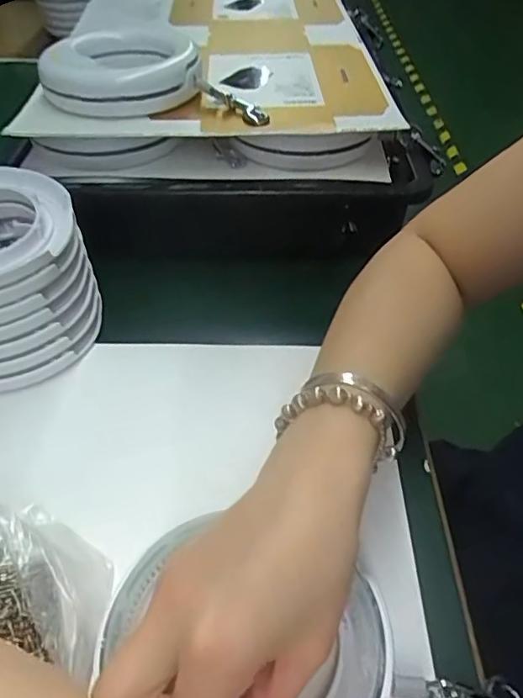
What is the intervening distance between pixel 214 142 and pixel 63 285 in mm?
165

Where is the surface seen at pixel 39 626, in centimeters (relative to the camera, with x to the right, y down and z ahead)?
(-10.6, 13.3, 26.7)

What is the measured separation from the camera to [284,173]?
451mm

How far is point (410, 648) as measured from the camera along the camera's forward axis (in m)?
0.28

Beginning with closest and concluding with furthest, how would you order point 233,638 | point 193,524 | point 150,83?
point 233,638
point 193,524
point 150,83

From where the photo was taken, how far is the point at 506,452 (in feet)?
1.59

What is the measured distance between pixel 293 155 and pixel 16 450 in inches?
12.12

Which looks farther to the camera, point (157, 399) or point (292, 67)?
point (292, 67)

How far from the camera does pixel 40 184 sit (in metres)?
0.41

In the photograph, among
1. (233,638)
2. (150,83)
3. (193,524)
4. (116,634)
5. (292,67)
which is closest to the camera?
(233,638)

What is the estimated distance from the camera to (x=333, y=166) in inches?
17.95

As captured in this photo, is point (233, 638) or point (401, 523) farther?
point (401, 523)

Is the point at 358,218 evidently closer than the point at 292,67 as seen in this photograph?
Yes

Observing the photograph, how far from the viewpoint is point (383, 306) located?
292 millimetres

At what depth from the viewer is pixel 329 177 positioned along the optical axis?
0.46 m

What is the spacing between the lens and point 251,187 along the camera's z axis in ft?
1.44

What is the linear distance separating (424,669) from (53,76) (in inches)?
18.42

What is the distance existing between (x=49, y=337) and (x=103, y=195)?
0.428 feet

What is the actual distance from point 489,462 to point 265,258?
0.26 meters

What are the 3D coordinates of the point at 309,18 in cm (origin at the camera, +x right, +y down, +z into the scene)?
(5.3, -37.1, 62.8)

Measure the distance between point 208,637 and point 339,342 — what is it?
159 millimetres

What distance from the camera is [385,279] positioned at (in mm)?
321

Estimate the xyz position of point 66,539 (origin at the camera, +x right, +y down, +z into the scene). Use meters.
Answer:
(-0.105, 0.102, 0.301)
